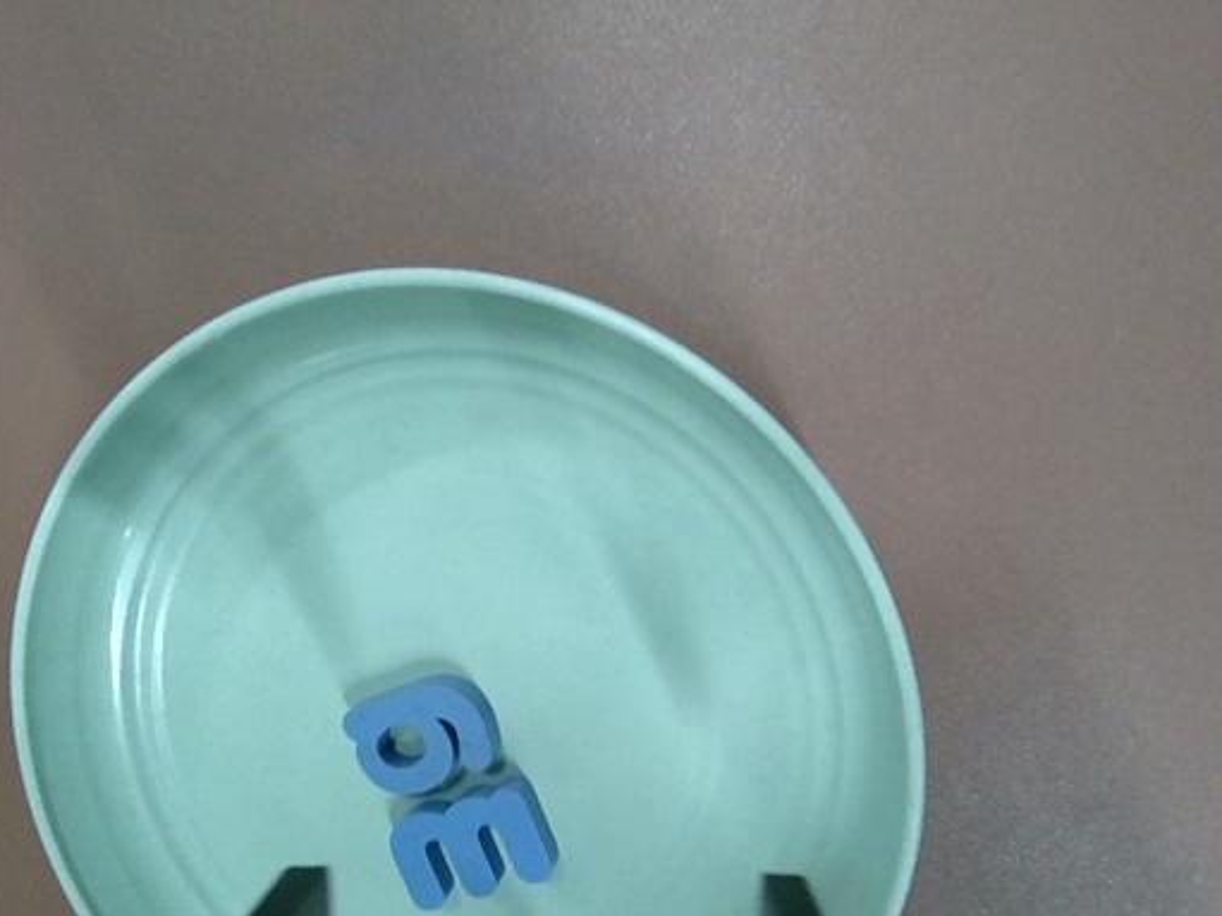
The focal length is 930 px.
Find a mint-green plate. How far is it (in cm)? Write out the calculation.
Location: (390, 477)
Edge pixels: (15, 709), (917, 709)
Size in pixels = 917 - 15 = 902 px
Physical size ≈ 19.4 cm
Distance = focal length · physical size / size in pixels = 930 · 19.4 / 902 = 20.0 cm
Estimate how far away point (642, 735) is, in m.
0.209
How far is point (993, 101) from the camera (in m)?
0.174
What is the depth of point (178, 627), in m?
0.220
